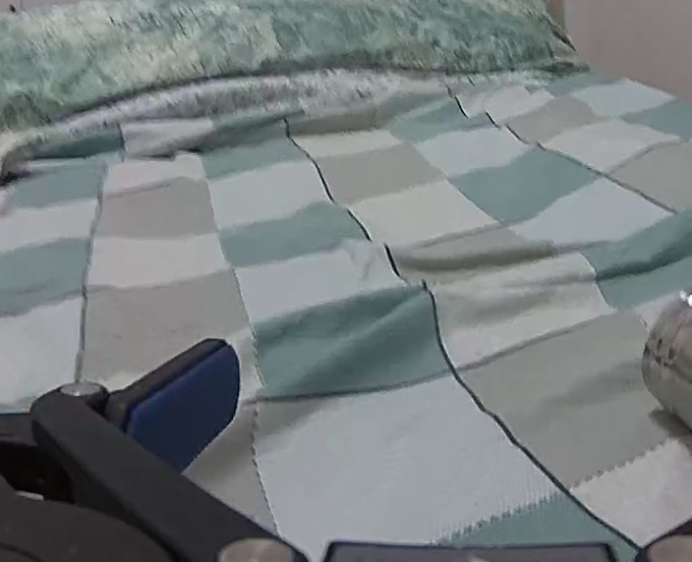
[request] Which is farther away in this picture, pixel column 403, row 102 or pixel column 156, row 421?
[reply] The farther one is pixel column 403, row 102.
[request] Is pixel column 445, row 307 farther from the camera than pixel column 561, row 535? Reply YES or NO.
[reply] YES.
[request] Given pixel column 645, row 6 and pixel column 153, row 471, return the one farther from the camera.
[reply] Pixel column 645, row 6 is the farther one.
[request] Pixel column 599, row 41 is how far from the camera?
[reply] Estimated at 220.5 cm.
[request] Pixel column 561, row 535 from pixel column 645, row 6, distance?
[reply] Roughly 209.5 cm in a straight line.
[request] What is the true 3D distance from pixel column 156, row 421 to pixel column 599, row 41?
[reply] About 238.9 cm, straight-line.
